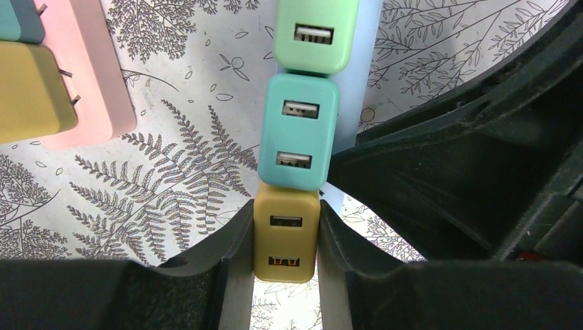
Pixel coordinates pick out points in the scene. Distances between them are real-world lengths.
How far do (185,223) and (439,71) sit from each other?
0.594 feet

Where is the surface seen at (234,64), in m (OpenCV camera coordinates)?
(-0.033, -0.058, 0.167)

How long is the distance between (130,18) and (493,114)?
7.11 inches

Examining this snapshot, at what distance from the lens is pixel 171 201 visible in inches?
7.62

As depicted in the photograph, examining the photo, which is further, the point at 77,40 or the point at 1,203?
the point at 1,203

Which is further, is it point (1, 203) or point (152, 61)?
point (1, 203)

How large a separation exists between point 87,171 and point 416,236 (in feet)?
0.652

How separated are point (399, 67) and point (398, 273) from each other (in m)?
0.148

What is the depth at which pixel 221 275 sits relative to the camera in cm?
7.1

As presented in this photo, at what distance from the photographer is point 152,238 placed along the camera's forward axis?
20.3 centimetres

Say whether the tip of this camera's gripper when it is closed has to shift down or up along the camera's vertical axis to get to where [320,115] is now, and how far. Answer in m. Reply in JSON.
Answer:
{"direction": "up", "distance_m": 0.036}

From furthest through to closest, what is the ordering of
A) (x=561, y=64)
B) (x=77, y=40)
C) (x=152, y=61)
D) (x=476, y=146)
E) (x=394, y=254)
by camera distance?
(x=394, y=254) → (x=152, y=61) → (x=77, y=40) → (x=476, y=146) → (x=561, y=64)

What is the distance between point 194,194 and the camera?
19.1 cm

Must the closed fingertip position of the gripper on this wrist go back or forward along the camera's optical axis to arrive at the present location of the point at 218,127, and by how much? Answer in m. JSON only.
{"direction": "forward", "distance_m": 0.028}

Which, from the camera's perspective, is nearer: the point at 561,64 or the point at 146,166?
the point at 561,64

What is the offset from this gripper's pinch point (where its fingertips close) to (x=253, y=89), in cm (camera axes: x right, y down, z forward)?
(-2.1, -6.4, 2.1)

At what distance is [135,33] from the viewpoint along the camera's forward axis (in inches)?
6.48

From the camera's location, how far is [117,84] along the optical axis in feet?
0.533

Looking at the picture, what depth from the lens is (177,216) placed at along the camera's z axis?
19.7cm

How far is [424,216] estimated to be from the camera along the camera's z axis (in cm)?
11.7

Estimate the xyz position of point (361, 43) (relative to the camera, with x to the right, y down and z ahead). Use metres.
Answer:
(0.031, -0.056, 0.132)

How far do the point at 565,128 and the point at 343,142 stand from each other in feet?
0.286

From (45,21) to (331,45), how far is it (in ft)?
0.461

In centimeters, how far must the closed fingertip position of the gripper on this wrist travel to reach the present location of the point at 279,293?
9.3

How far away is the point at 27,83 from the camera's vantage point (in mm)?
127

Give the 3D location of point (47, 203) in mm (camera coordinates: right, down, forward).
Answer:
(-167, 24, 199)

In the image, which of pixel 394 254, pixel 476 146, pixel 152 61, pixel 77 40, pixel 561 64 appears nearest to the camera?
pixel 561 64
